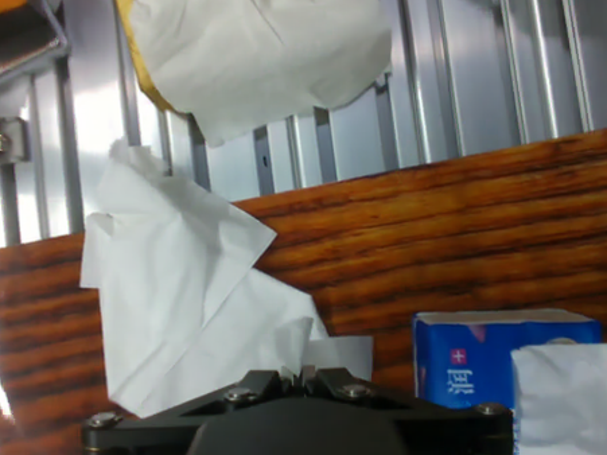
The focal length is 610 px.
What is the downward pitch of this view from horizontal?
87 degrees
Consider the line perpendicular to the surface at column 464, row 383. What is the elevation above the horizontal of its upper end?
85 degrees
